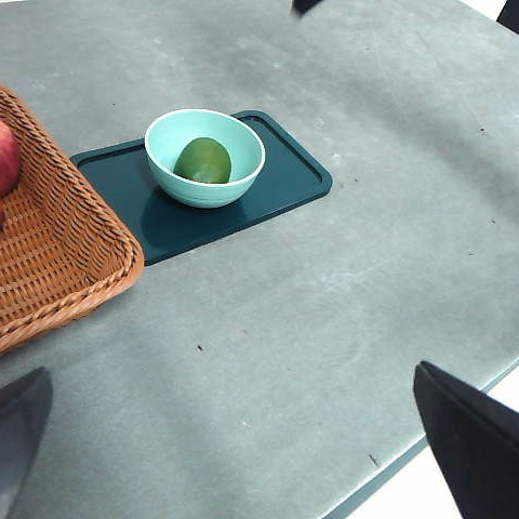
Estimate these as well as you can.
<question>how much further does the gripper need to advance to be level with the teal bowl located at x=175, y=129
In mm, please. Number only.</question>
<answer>430</answer>
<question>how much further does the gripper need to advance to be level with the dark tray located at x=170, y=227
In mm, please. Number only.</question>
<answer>362</answer>
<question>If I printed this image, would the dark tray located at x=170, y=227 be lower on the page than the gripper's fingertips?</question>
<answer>No</answer>
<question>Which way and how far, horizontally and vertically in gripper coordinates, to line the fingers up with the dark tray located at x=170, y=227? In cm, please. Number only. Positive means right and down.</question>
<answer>[-6.5, 6.9]</answer>
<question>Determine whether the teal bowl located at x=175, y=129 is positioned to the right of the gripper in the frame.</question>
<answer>No</answer>
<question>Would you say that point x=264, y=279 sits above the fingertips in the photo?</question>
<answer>Yes</answer>
